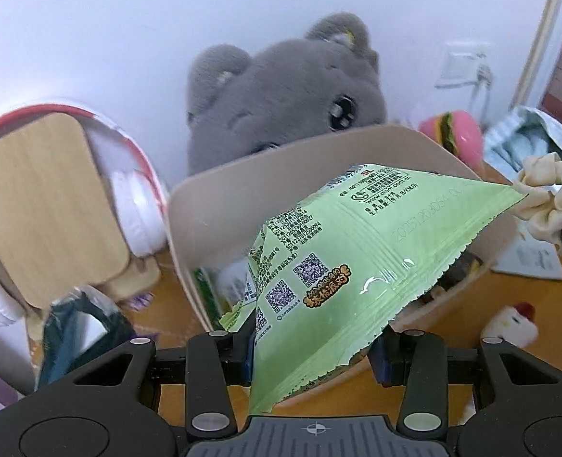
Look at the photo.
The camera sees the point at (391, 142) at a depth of 39.2 cm.
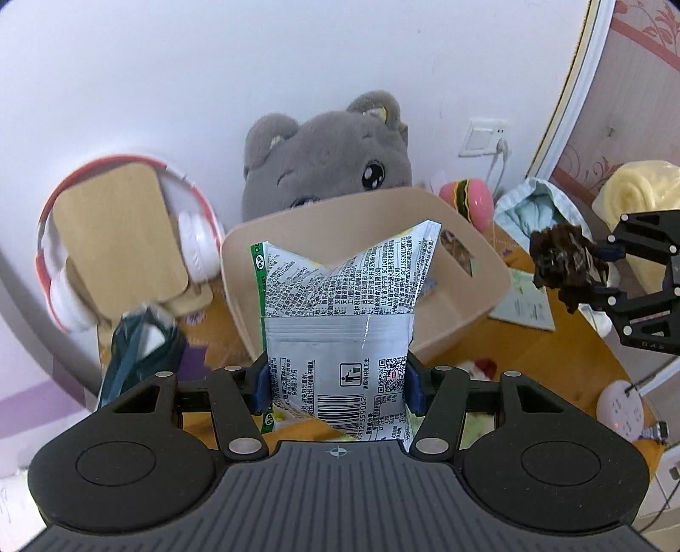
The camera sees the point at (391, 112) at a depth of 38.3 cm.
